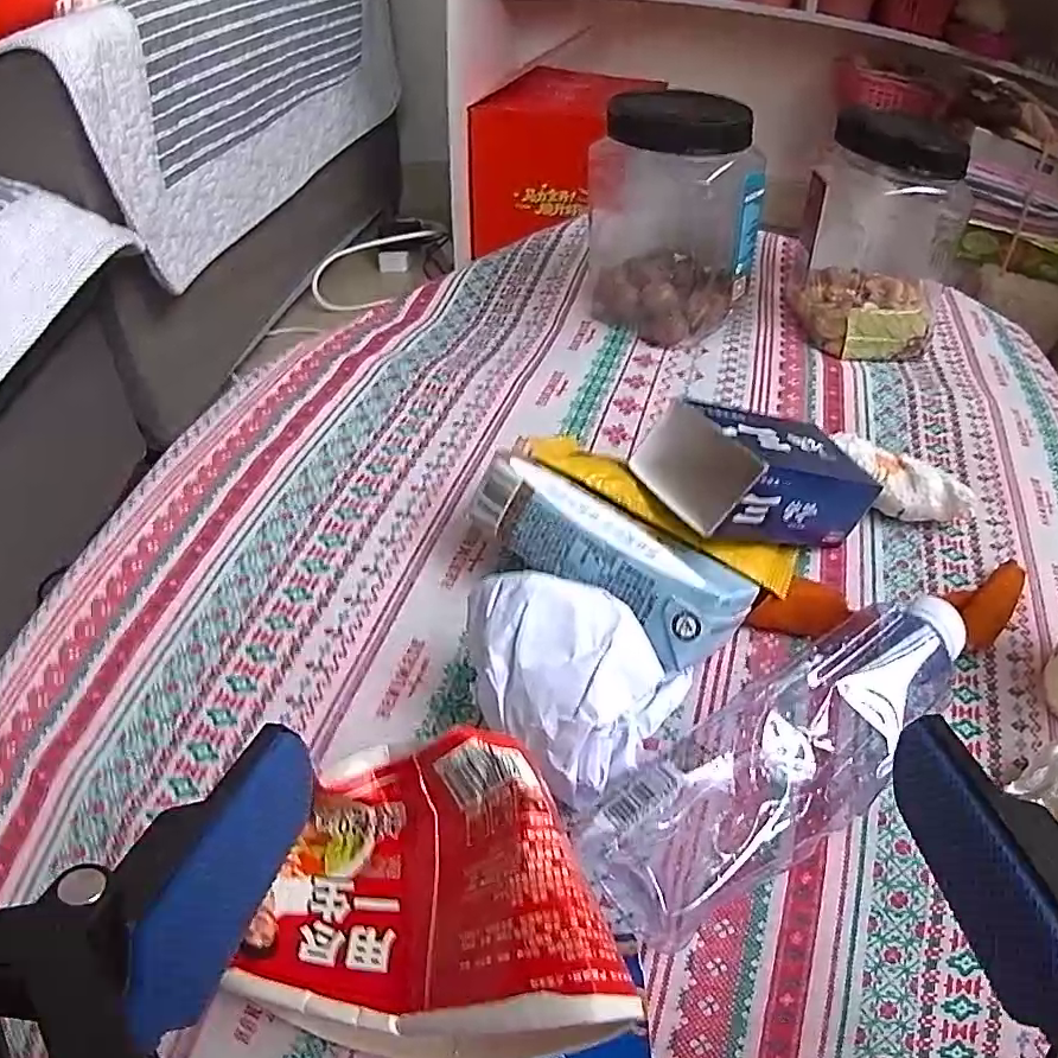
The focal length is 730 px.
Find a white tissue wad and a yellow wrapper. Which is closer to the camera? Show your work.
White tissue wad: pixel (568, 677), depth ≈ 23.2 cm
Yellow wrapper: pixel (772, 565), depth ≈ 32.5 cm
Compare the depths: 23.2 < 32.5
Closer: white tissue wad
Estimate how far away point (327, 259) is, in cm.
100.6
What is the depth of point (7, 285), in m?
0.392
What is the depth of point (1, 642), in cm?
45.9
